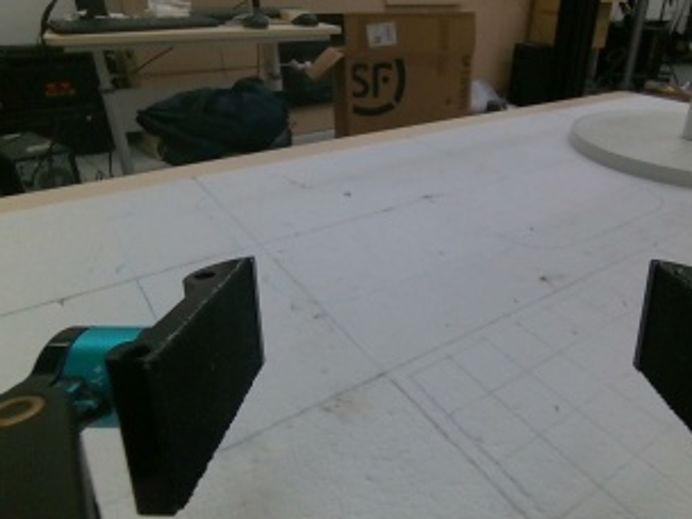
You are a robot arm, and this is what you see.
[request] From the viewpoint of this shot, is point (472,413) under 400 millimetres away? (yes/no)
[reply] Yes
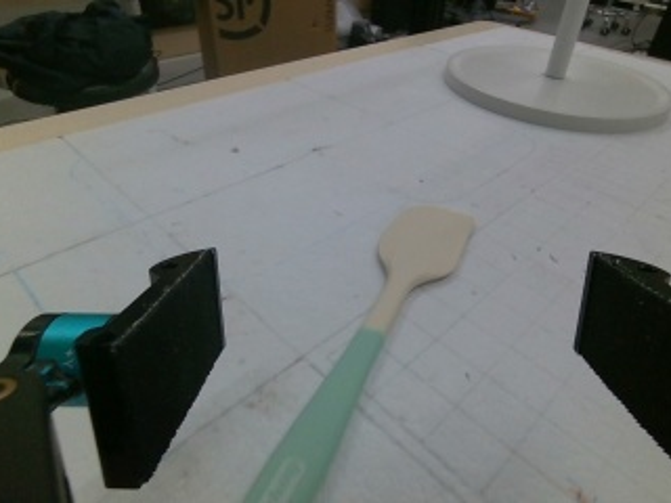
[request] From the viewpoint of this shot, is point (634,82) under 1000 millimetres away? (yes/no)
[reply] Yes
